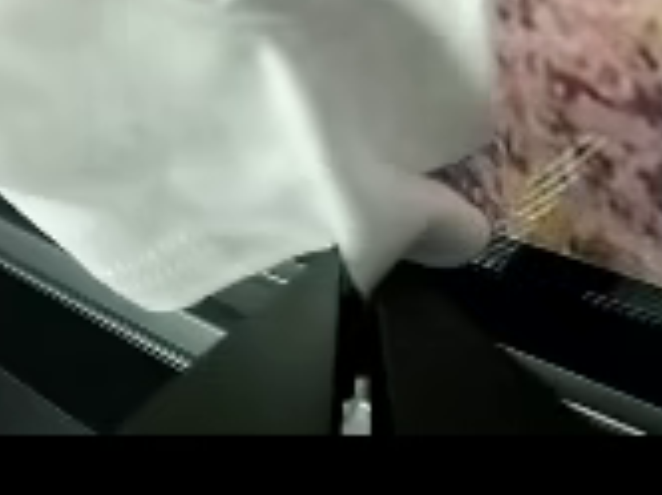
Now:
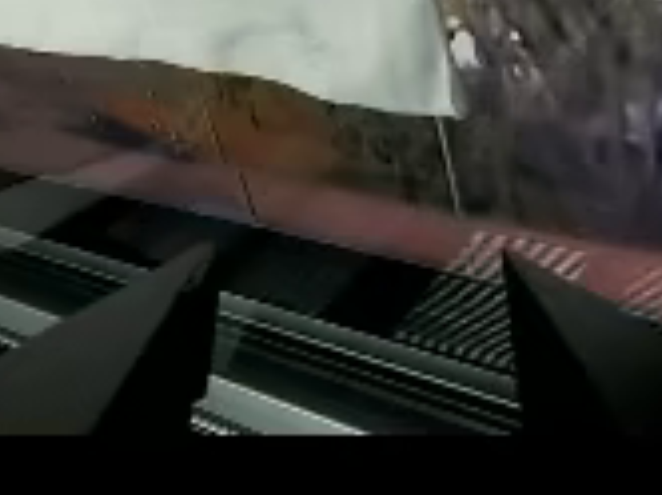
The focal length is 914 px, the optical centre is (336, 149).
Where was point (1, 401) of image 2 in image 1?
on the gripper
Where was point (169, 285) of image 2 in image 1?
on the gripper
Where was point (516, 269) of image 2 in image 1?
on the gripper
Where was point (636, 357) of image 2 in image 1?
on the gripper
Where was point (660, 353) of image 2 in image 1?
on the gripper
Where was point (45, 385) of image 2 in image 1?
on the gripper
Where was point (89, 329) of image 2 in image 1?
on the gripper
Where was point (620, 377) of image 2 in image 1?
on the gripper
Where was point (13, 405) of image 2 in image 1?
on the gripper
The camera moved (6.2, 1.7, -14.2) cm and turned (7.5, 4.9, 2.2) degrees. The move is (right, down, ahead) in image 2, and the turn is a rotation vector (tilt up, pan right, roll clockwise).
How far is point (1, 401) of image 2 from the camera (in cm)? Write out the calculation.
Same point in image 1: it moves with the camera, so can't triangulate
Depth by eye ≈ 12.6 cm
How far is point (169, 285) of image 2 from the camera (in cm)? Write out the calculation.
Same point in image 1: it moves with the camera, so can't triangulate
Depth by eye ≈ 16.8 cm
